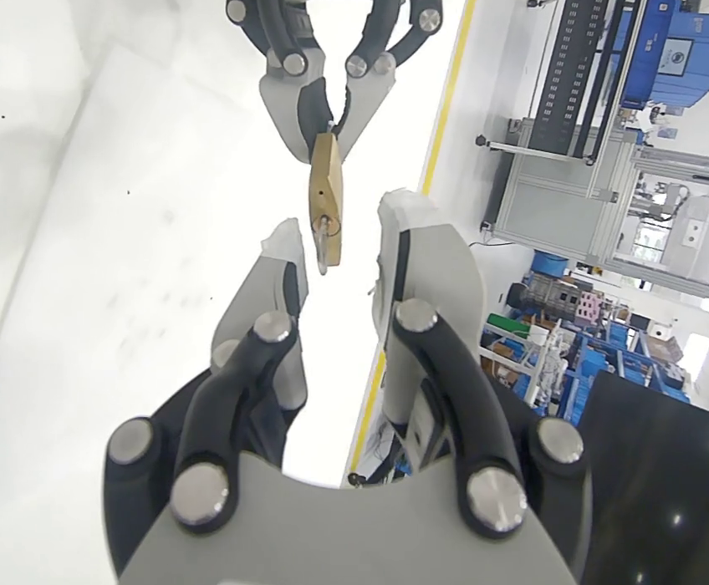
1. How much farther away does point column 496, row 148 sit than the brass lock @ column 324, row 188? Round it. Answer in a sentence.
The extra depth of point column 496, row 148 over the brass lock @ column 324, row 188 is 92 in.
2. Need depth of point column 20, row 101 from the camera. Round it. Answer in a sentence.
The camera is separated from point column 20, row 101 by 7 in.
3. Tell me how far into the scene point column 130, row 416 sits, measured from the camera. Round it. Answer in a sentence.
Point column 130, row 416 lies at roughly 12 in from the camera.
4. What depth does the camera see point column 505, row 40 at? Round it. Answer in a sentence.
The camera sees point column 505, row 40 at a depth of 92 in.
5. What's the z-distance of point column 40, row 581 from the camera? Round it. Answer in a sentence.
The distance from the camera to point column 40, row 581 is 12 in.
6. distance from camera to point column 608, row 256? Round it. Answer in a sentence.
From the viewpoint of this photo, point column 608, row 256 is 105 in away.
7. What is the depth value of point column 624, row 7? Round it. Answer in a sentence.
In this image, the depth of point column 624, row 7 is roughly 80 in.
